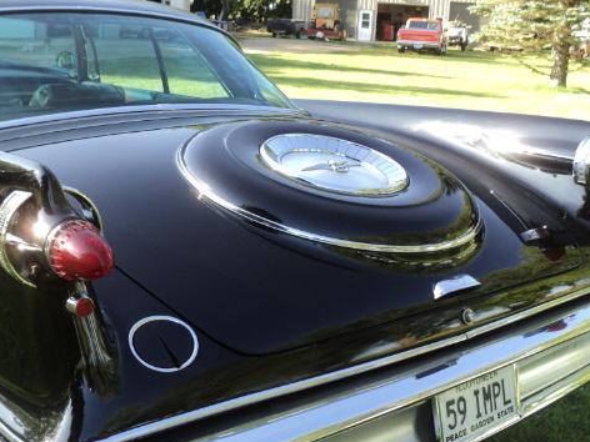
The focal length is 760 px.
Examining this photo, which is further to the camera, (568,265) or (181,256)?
(568,265)

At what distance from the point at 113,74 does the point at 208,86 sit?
14.1 inches

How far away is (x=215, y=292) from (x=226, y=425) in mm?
284

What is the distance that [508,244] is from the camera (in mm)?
2101

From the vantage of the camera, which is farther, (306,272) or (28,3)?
(28,3)

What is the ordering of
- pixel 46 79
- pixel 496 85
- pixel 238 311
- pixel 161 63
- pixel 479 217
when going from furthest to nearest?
1. pixel 496 85
2. pixel 161 63
3. pixel 46 79
4. pixel 479 217
5. pixel 238 311

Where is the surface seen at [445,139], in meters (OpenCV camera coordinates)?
(0.55, -0.30, 2.76)

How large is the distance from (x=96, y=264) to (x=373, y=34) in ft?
154

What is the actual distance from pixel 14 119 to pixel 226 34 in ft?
4.23

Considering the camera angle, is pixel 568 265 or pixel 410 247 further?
pixel 568 265

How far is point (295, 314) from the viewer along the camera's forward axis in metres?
1.61

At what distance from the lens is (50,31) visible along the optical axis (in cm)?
267

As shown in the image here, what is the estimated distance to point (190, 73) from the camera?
3.01 metres

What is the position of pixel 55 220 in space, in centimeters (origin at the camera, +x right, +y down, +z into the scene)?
(-42, 0, 134)

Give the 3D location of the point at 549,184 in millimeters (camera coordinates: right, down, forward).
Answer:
(828, -119, 2473)

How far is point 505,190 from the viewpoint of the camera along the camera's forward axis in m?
2.44

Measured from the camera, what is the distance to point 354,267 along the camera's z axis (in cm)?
173

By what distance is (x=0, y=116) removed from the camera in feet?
7.42

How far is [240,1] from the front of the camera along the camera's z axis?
1930 inches

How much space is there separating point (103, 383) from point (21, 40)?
5.48 feet

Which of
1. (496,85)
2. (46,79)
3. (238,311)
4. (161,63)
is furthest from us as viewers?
(496,85)

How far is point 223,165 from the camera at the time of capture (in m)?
1.93

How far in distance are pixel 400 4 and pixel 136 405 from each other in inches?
1908
